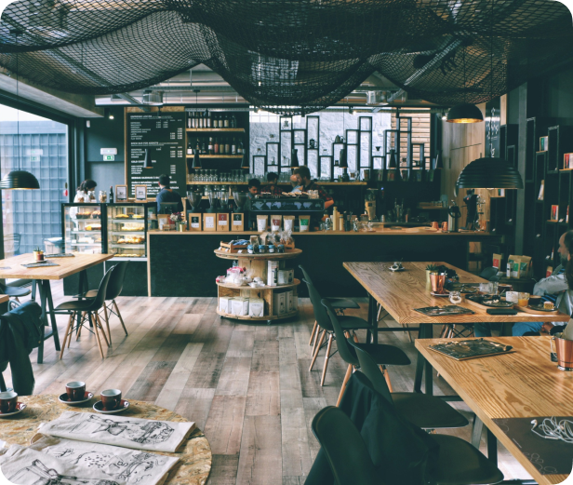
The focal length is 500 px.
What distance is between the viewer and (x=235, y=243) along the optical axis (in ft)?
19.3

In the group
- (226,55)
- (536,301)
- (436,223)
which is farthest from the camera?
(436,223)

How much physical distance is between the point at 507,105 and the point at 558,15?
6.26 m

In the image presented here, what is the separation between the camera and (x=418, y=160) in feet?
33.9

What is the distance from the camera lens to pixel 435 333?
5539mm

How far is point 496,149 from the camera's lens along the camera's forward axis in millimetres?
7555

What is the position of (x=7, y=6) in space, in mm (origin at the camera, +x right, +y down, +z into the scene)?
(-718, -607, 1291)

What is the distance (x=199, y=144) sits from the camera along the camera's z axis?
9.80m

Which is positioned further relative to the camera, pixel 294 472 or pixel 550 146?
pixel 550 146

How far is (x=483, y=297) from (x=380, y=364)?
87cm

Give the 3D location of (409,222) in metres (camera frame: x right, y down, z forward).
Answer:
(2.35, -0.39, 9.53)

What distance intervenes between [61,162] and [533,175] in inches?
310

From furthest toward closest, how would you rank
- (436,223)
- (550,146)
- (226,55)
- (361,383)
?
(436,223), (550,146), (226,55), (361,383)

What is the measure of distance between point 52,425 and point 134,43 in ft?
4.22

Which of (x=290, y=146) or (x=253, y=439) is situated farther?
(x=290, y=146)

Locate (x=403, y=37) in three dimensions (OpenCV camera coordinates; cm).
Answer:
(35, -61, 150)

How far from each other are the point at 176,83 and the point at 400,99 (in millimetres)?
3831

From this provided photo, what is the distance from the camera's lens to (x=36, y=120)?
8.17 metres

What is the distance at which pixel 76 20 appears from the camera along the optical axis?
1458 mm

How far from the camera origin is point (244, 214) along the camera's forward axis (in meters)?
7.00

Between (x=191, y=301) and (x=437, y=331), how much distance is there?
3263mm

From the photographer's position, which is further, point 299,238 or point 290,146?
point 290,146

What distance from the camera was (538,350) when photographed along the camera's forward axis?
90.6 inches
